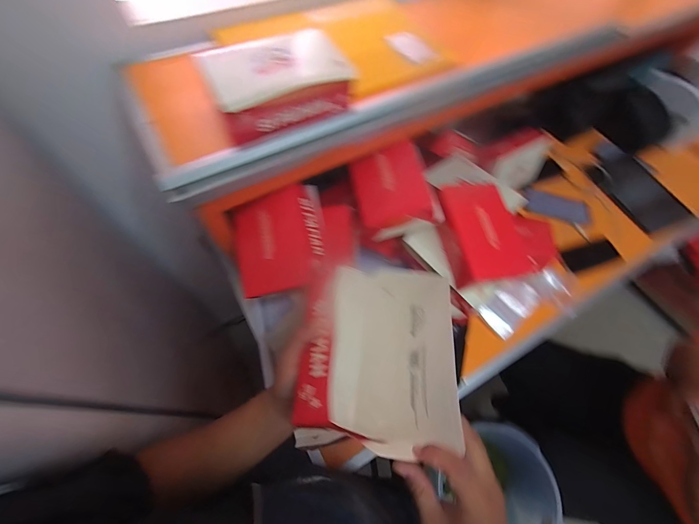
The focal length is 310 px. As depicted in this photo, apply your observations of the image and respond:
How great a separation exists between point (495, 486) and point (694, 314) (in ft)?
5.53

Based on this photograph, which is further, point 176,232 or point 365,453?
point 176,232

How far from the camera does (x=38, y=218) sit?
48.8 centimetres

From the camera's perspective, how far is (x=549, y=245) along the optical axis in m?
0.64

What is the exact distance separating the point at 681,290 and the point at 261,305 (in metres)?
1.76

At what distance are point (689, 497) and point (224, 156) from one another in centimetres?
102.8

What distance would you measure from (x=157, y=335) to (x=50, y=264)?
37.4 cm

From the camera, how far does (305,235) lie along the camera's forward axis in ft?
1.54

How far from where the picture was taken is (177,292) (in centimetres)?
87.2

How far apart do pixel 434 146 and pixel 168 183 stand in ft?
1.73

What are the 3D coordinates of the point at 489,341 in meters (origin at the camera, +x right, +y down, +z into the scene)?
(0.282, 0.160, 0.617)

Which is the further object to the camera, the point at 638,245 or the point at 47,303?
the point at 638,245

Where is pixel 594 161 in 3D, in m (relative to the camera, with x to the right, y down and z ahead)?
(0.687, -0.281, 0.858)

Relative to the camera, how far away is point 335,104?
41.6 centimetres

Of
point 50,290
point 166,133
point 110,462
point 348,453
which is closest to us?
point 110,462

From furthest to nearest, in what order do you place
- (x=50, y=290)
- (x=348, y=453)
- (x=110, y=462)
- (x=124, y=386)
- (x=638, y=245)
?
(x=124, y=386)
(x=638, y=245)
(x=50, y=290)
(x=348, y=453)
(x=110, y=462)

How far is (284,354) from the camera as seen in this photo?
36.7 centimetres

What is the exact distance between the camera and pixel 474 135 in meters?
0.71

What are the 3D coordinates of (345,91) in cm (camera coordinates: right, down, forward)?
(-0.6, -23.0, 41.0)

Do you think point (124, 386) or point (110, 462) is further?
point (124, 386)

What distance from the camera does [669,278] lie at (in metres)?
1.36

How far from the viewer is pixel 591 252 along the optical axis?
74.1cm

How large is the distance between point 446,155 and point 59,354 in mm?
955
